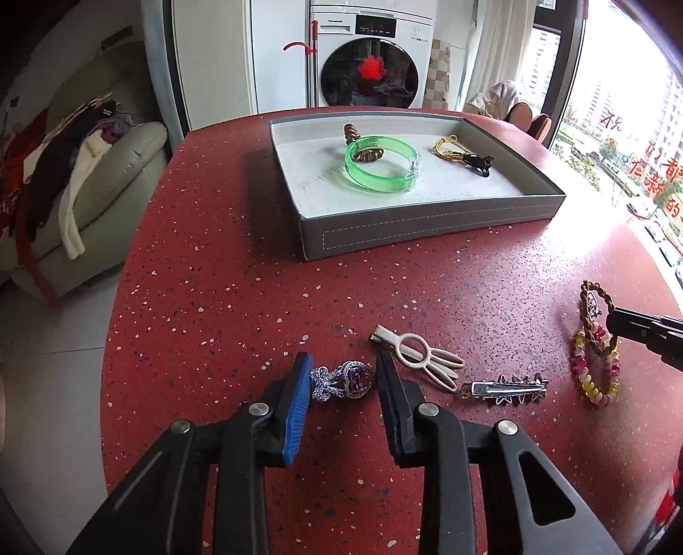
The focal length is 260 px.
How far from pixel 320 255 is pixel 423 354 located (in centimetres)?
8.8

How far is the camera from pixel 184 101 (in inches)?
25.76

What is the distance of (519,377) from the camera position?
12.8 centimetres

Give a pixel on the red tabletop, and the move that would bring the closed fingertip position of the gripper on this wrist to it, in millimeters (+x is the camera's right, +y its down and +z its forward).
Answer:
[213,299], offset (-84, -30, 25)

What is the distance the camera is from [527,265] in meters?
0.18

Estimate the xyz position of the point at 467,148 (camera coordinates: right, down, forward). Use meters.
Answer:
(0.179, -0.208, 0.311)

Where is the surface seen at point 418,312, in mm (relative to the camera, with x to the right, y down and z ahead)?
(45, 12, 153)

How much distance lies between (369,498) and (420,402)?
6.1cm

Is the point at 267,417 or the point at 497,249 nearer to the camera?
the point at 267,417

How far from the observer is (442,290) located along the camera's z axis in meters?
0.16

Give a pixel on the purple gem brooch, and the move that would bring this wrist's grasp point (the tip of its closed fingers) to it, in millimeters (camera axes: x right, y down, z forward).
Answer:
(345,380), offset (1, 8, -8)

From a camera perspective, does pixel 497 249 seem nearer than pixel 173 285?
No

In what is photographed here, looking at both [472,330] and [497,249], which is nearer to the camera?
[472,330]

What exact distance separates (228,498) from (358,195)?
21.8 centimetres

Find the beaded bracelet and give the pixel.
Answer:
[596,376]

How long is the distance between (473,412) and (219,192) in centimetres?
27.4

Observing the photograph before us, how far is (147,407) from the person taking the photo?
4.35 inches

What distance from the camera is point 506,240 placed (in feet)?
0.65

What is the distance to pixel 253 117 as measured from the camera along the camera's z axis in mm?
370

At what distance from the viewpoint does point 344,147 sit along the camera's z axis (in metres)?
0.27
